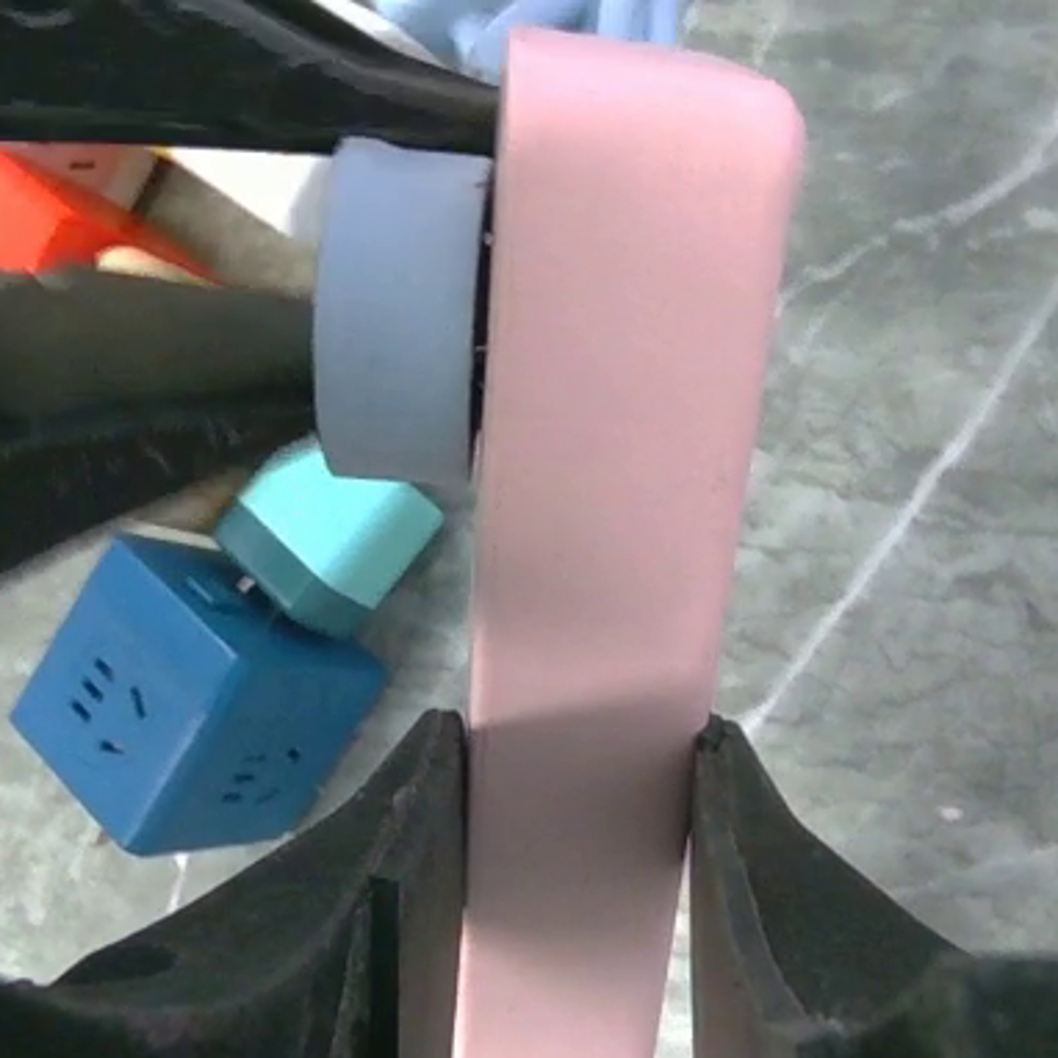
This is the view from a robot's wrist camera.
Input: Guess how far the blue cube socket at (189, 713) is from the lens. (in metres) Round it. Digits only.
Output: 0.29
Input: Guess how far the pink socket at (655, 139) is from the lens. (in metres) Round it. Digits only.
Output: 0.10
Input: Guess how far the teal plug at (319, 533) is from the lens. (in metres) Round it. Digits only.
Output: 0.30
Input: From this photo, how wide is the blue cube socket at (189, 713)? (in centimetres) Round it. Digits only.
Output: 8
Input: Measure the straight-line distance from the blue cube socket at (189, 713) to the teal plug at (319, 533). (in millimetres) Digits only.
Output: 54
